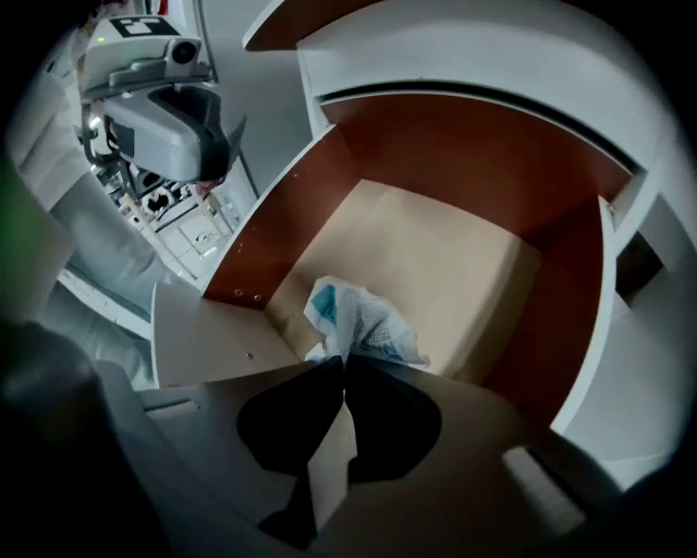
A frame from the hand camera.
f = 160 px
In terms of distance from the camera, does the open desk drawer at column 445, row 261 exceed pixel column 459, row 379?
yes
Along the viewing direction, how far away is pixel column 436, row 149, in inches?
5.0 inches
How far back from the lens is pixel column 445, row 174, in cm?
14.4 centimeters
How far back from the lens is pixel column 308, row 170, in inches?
7.0 inches
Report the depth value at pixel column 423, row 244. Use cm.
17.6 centimeters
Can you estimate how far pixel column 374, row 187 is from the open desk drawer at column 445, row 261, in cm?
14.9 centimeters
